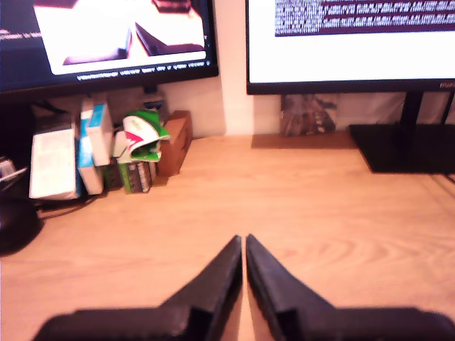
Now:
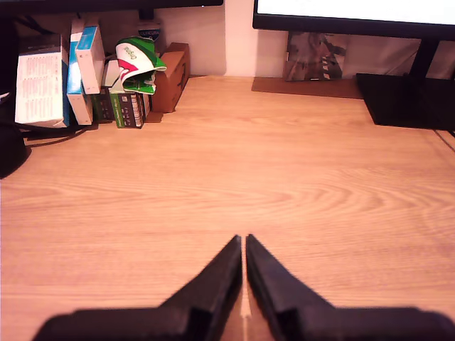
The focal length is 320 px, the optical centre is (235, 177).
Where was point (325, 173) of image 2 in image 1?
[328, 226]
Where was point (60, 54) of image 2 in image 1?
[72, 131]
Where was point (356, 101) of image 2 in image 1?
[351, 151]
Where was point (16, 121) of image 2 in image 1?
[30, 196]
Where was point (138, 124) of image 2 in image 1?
[145, 189]
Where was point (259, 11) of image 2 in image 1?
[251, 81]
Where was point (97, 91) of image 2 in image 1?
[106, 162]
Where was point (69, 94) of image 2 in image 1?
[80, 167]
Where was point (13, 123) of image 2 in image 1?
[27, 198]
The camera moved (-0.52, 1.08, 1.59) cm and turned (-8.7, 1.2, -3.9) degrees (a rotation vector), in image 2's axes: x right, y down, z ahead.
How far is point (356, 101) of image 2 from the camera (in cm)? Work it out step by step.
Match in image 1: (351, 151)
Lens distortion: small
Corrected for the turn = (351, 151) rotated by (8.7, -1.2, 3.9) degrees = (349, 109)
Disparity in y = 109 − 101 = 8 px, too small to triangulate
Estimated depth ≈ 51.4 cm
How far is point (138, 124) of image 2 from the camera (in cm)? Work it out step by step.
Match in image 1: (145, 189)
Lens distortion: small
Corrected for the turn = (145, 189) rotated by (8.7, -1.2, 3.9) degrees = (138, 134)
Disparity in y = 134 − 124 = 10 px
Pixels from centre = 134 − 177 = -43 px
Depth = (focal length × move down − pixels from centre × move ahead) ÷ disparity = (320 × 1.08 − (-43) × 1.59) ÷ 10 = (345.6 − (-68.37)) ÷ 10 = 413.97 ÷ 10 = 41.4 cm
